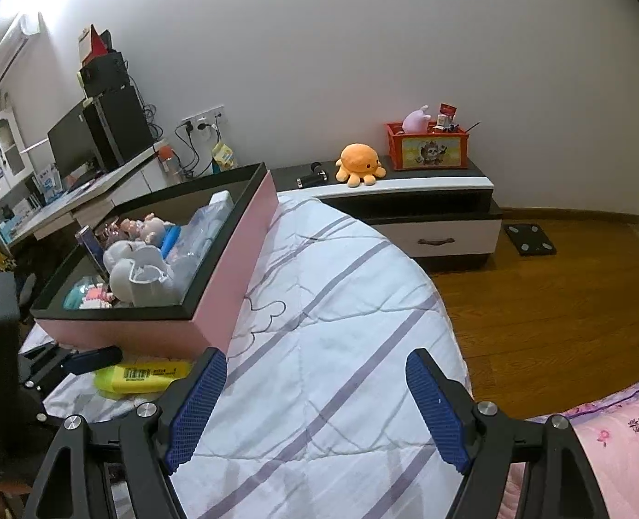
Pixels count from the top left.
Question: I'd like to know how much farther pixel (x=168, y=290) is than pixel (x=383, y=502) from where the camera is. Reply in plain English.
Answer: The difference in camera distance, pixel (x=168, y=290) minus pixel (x=383, y=502), is 11.3 centimeters.

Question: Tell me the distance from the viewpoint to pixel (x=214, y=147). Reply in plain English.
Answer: Pixel (x=214, y=147) lies at roughly 116.8 centimeters from the camera.

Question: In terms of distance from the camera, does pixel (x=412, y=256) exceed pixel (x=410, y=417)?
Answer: Yes

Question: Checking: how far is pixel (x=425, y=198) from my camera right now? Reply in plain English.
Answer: Along the camera's viewing axis, pixel (x=425, y=198) is 101.3 centimeters out.

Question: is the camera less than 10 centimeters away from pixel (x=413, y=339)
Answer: No

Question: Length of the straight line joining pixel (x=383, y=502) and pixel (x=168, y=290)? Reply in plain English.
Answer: The distance of pixel (x=383, y=502) from pixel (x=168, y=290) is about 21.6 centimeters.

